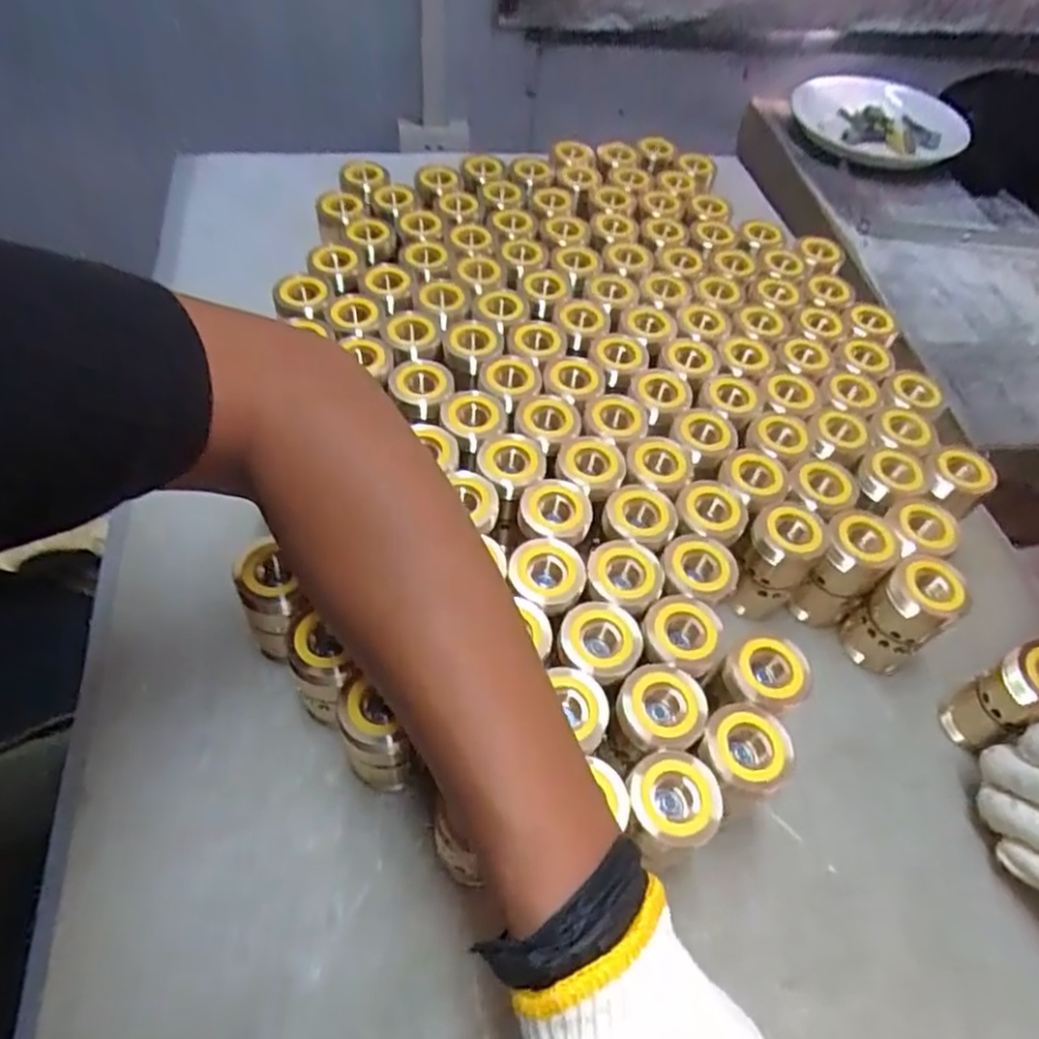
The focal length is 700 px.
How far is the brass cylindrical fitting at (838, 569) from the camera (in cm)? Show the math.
Endpoints: (884, 521), (793, 615)
Real span ≈ 7.8 cm
Span in pixels = √((884 - 793)² + (615 - 521)²) = 131 px
Depth = focal length × real span / span in pixels = 700 × 7.8 / 131 = 41.7 cm
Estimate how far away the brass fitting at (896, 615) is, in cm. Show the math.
Endpoints: (853, 662), (954, 566)
Real span ≈ 8.0 cm
Span in pixels = √((954 - 853)² + (662 - 566)²) = 139 px
Depth = focal length × real span / span in pixels = 700 × 8.0 / 139 = 40.3 cm
